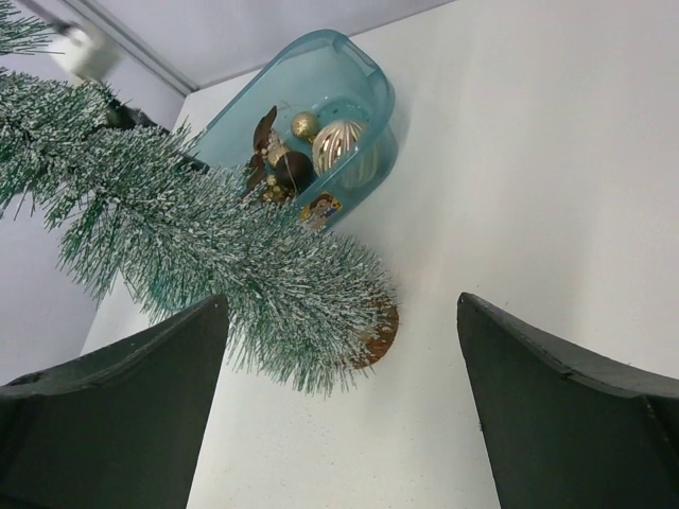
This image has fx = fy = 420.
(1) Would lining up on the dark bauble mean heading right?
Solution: Nope.
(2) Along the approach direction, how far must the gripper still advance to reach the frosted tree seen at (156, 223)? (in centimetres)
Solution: 8.8 cm.
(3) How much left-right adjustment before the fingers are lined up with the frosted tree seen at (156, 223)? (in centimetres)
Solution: Left 11.0 cm.
